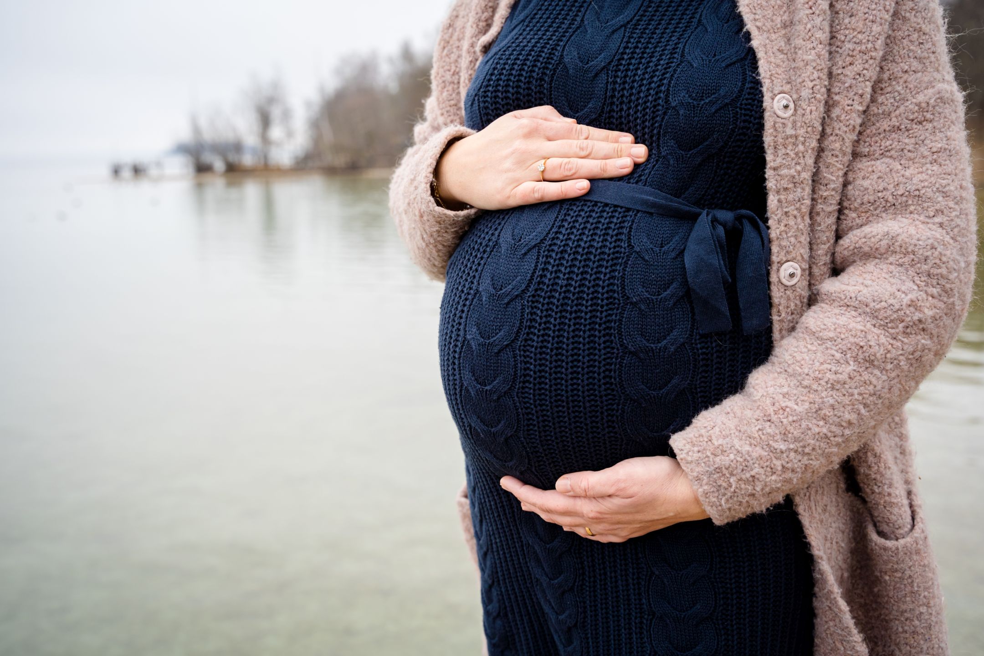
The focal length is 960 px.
### How long is the navy fabric bow near <708, 253> at its longest point, in inches? Round it.
7 inches

### distance camera the navy fabric bow near <708, 253>
Give it in inches. Round it.
31 inches

